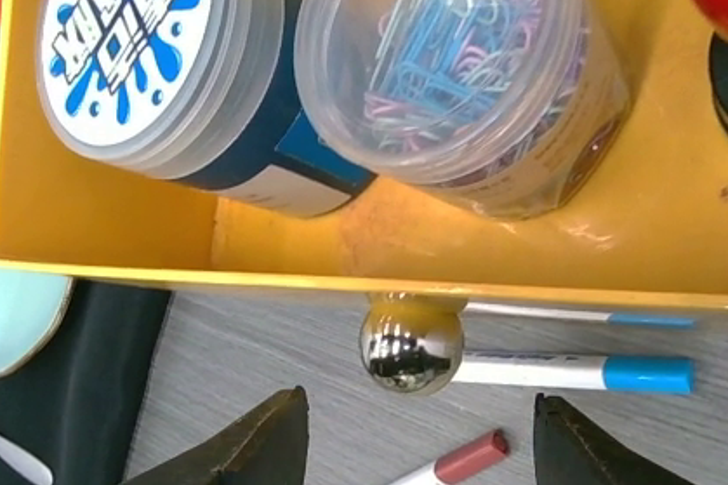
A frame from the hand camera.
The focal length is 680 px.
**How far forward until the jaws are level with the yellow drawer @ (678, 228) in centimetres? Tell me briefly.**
It's 3.6 cm.

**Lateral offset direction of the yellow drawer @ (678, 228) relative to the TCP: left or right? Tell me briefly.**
Hmm, right.

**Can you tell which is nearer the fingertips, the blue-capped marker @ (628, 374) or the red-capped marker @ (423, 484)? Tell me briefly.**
The blue-capped marker is the closer one.

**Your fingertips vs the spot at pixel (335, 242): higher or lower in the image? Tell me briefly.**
The fingertips are lower in the image.

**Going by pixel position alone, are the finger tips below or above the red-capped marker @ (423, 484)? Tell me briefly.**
The finger tips appear above the red-capped marker @ (423, 484) in the image.

